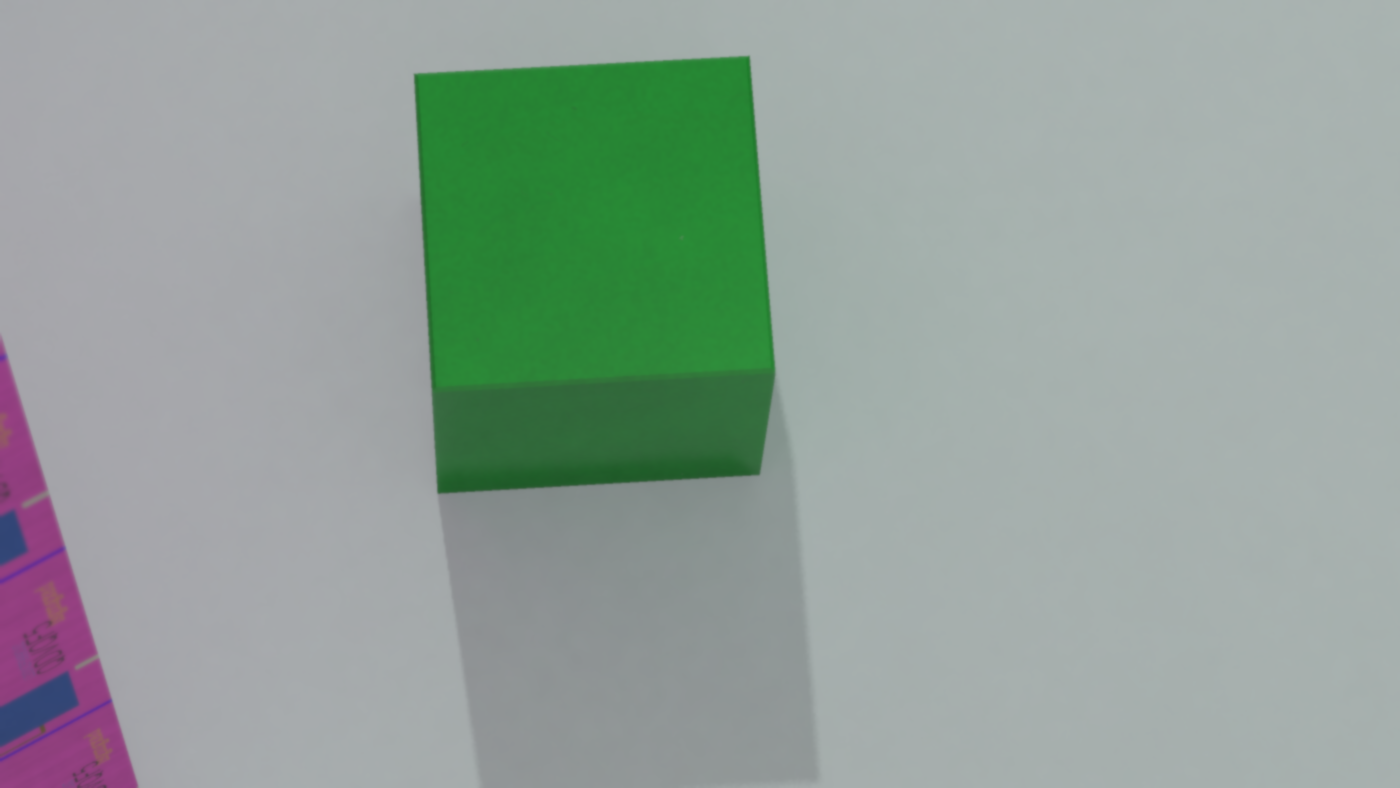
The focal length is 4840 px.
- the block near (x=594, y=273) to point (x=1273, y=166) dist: 10.3 cm
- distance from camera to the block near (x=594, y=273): 58.2 cm
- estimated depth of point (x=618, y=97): 58.9 cm
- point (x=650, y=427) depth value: 59.6 cm
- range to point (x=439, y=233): 58.3 cm
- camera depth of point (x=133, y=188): 62.7 cm
